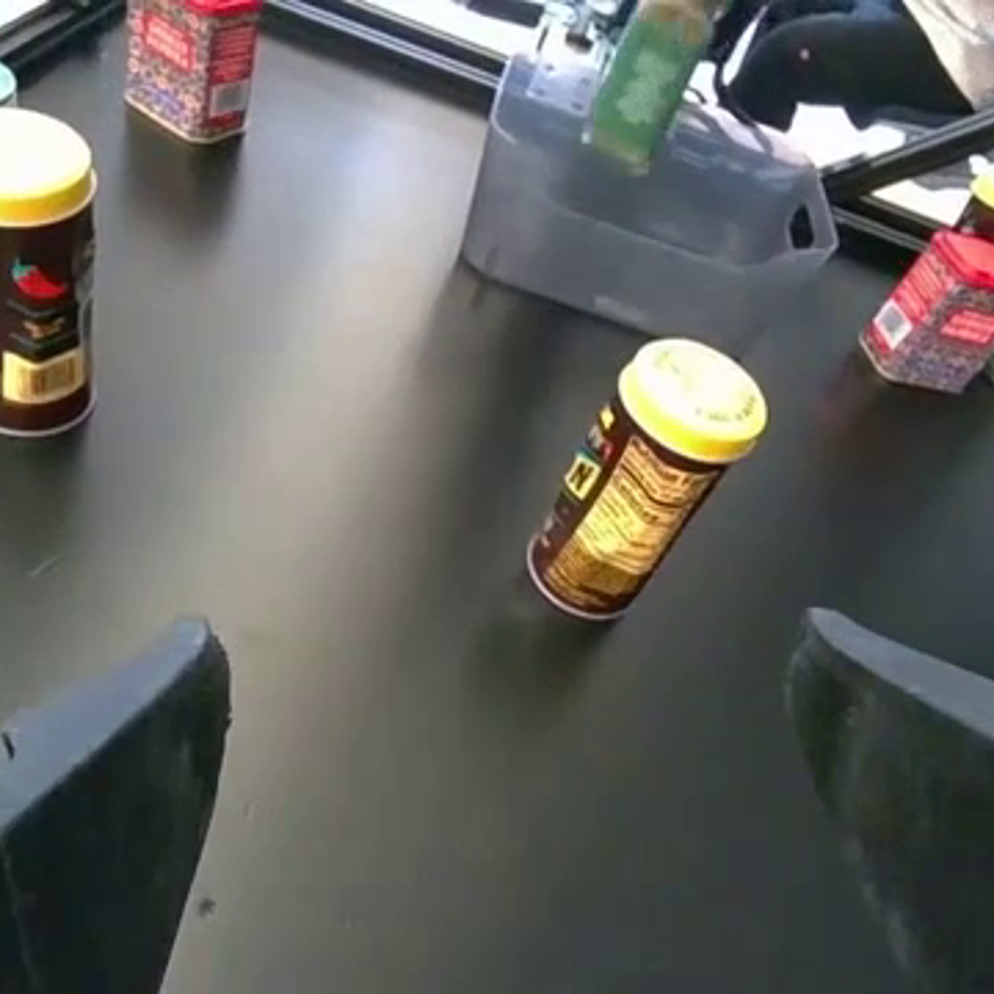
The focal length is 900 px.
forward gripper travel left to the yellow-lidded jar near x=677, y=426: 20.6 cm
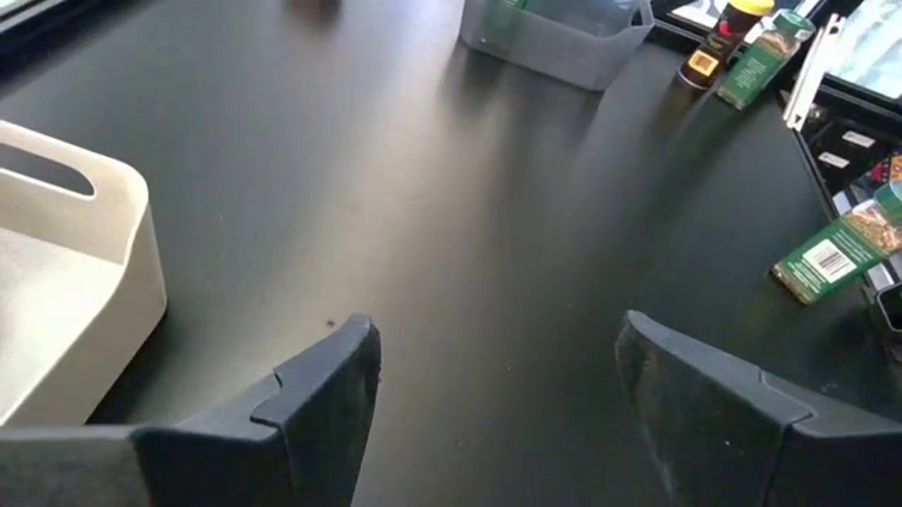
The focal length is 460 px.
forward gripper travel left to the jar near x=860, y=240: 23.4 cm
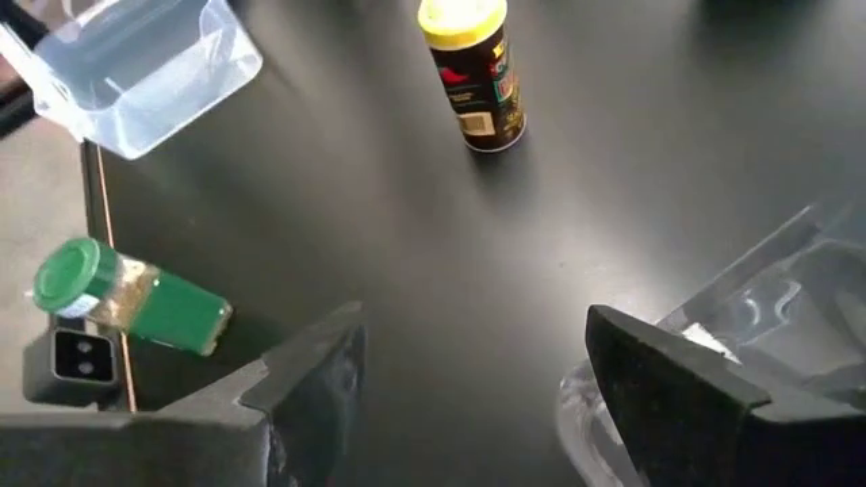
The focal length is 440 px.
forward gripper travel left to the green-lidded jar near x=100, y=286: 13.1 cm
